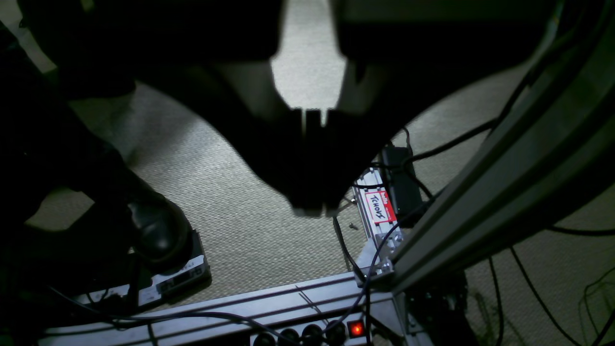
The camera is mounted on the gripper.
<question>Checking: how far is the glowing red switch at pixel x=356, y=328 from my camera right now in cm? No need to be exact.</question>
<answer>About 47 cm.</answer>
<question>Work out how far the point at x=395, y=290 is from the point at x=197, y=215. Use cm. No need to be exact.</question>
<answer>About 48 cm.</answer>
<question>For this image, determine the depth of the point at x=387, y=209. Use cm. No need to be exact.</question>
<answer>About 61 cm.</answer>
<question>what depth is the point at x=579, y=120 at
Use cm. No need to be exact.</question>
<answer>About 15 cm.</answer>
